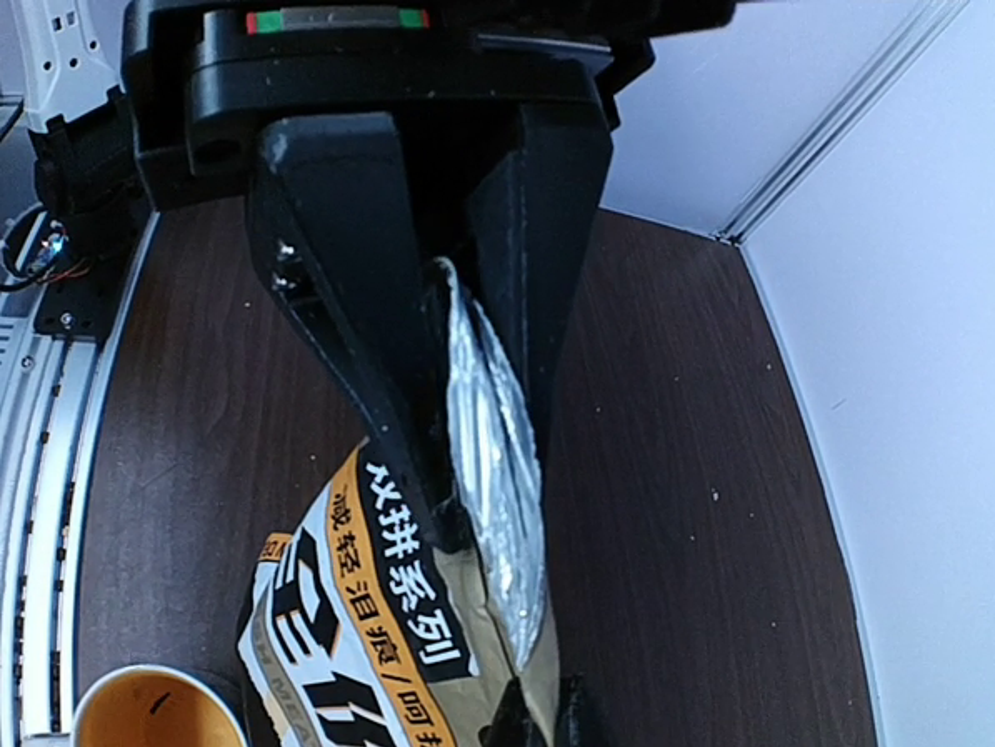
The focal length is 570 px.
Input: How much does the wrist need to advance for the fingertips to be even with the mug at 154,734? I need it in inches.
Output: 3.1
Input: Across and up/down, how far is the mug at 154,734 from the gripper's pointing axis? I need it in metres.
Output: left by 0.238, then down by 0.201
